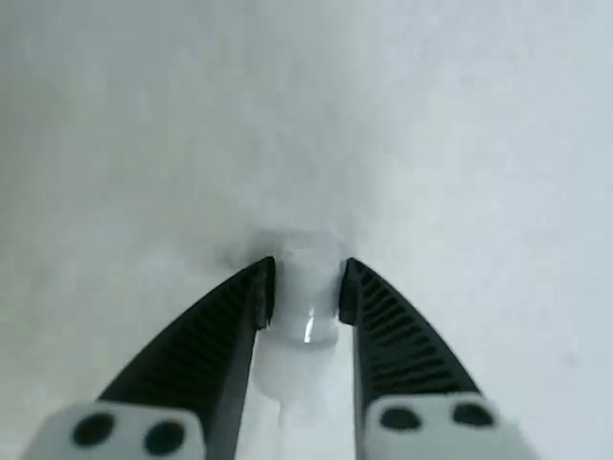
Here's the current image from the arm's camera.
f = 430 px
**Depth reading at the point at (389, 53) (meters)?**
0.121

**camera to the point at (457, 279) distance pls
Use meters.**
0.147

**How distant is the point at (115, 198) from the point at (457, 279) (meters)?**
0.113

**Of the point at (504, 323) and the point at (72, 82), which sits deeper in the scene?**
point at (504, 323)

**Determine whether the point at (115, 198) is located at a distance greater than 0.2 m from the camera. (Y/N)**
N

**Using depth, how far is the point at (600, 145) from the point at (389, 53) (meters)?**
0.071

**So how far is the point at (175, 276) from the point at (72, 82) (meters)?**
0.063

